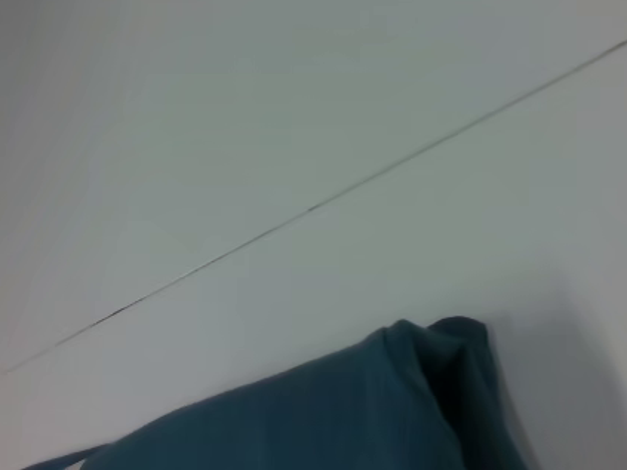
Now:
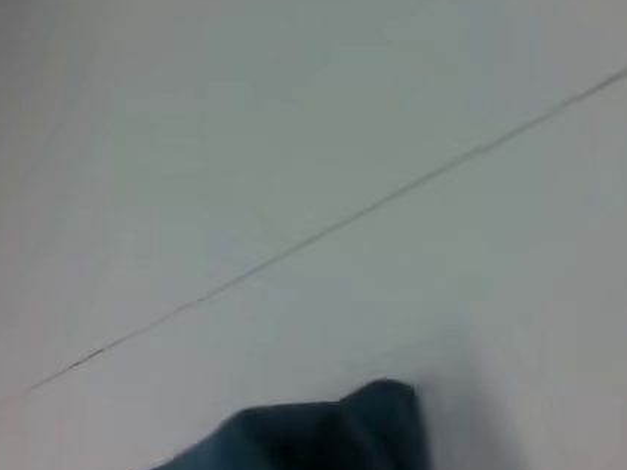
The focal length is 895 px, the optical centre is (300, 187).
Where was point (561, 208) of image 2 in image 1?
[560, 175]
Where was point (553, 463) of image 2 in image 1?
[545, 419]
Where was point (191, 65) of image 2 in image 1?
[207, 32]
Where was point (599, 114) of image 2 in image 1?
[600, 83]
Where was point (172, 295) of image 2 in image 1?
[189, 258]
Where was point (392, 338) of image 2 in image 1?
[396, 301]
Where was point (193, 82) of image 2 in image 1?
[208, 49]
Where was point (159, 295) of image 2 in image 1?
[176, 258]
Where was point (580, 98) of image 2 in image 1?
[582, 67]
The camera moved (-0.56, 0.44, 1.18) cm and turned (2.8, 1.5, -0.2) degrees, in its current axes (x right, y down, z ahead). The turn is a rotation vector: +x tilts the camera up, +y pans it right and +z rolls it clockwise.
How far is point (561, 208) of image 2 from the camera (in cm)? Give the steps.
In image 1: (560, 175)
Lens distortion: small
Without the rotation = (560, 175) rotated by (-2.8, -1.5, 0.2) degrees = (535, 220)
Parallax in x = 535 − 561 = -26 px
Pixels from centre = 535 − 300 = 235 px
Depth = (focal length × move right − pixels from centre × move ahead) / parallax = (895 × (-0.56) − 235 × 1.18) / (-26) = (-501.2 − 277.3) / (-26) = -778.5 / (-26) = 29.9 cm
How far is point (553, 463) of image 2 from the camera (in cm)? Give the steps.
In image 1: (545, 419)
Lens distortion: small
Without the rotation = (545, 419) rotated by (-2.8, -1.5, 0.2) degrees = (522, 465)
Parallax in x = 522 − 553 = -31 px
Pixels from centre = 522 − 300 = 222 px
Depth = (focal length × move right − pixels from centre × move ahead) / parallax = (895 × (-0.56) − 222 × 1.18) / (-31) = (-501.2 − 261.96) / (-31) = -763.16 / (-31) = 24.6 cm
